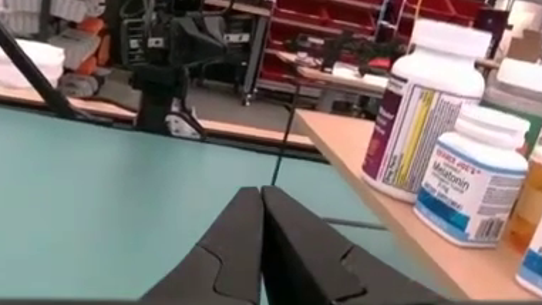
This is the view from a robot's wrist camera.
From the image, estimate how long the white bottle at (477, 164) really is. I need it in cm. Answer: Roughly 8.4 cm.
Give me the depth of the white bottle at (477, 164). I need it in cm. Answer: Depth: 27.3 cm.
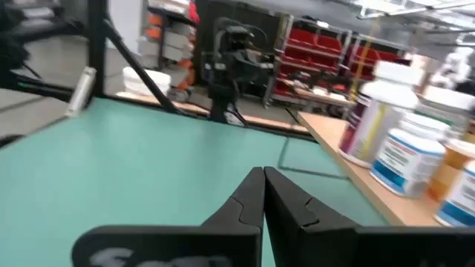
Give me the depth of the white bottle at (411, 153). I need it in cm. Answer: Depth: 24.0 cm.
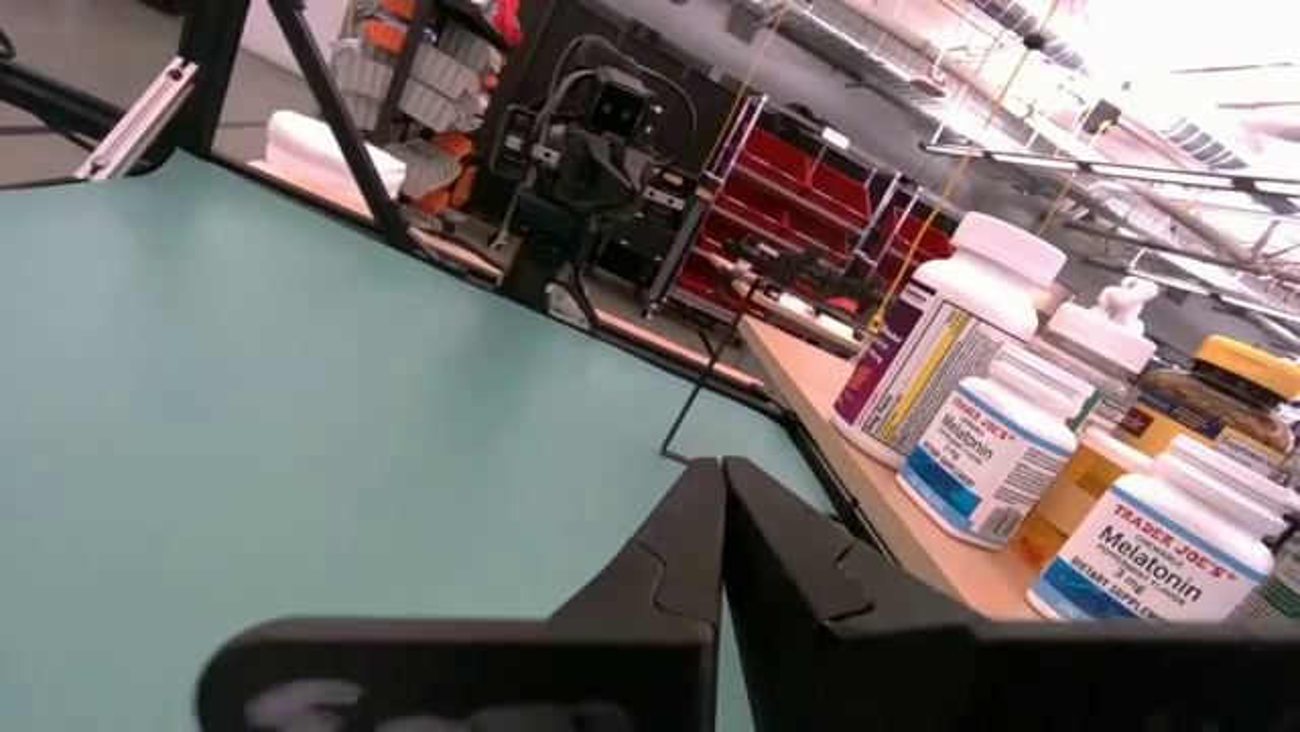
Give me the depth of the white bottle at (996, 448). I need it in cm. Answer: Depth: 27.2 cm.
